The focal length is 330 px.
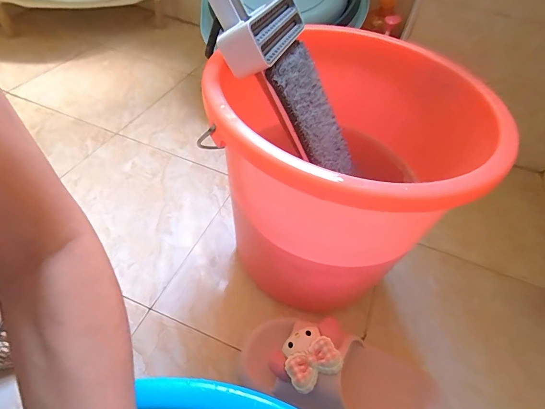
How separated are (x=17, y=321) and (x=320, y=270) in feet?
0.90

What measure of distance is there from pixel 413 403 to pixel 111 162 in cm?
65.5

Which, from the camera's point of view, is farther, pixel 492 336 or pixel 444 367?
pixel 492 336

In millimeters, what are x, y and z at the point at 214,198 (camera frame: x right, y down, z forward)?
(-111, -10, 630)

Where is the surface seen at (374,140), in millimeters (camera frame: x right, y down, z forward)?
(167, -104, 544)

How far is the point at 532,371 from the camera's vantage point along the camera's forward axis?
47.0cm

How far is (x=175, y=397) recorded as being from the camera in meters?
0.26

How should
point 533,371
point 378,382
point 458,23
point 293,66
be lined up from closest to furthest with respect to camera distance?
1. point 293,66
2. point 378,382
3. point 533,371
4. point 458,23

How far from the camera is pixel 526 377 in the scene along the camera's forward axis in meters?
0.46

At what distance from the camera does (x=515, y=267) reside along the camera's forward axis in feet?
1.93

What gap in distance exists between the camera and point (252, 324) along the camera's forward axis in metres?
0.47

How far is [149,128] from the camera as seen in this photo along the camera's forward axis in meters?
0.74

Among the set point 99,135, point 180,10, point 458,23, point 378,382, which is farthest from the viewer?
point 180,10

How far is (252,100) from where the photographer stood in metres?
0.41

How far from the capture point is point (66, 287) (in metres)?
0.22

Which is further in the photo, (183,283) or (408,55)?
(183,283)

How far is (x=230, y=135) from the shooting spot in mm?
286

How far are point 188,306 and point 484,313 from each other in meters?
0.46

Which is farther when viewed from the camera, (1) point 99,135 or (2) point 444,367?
(1) point 99,135

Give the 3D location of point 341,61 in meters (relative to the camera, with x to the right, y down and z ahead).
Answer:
(0.102, -0.211, 0.489)

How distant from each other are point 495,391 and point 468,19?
2.053ft

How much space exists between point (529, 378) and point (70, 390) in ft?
1.85
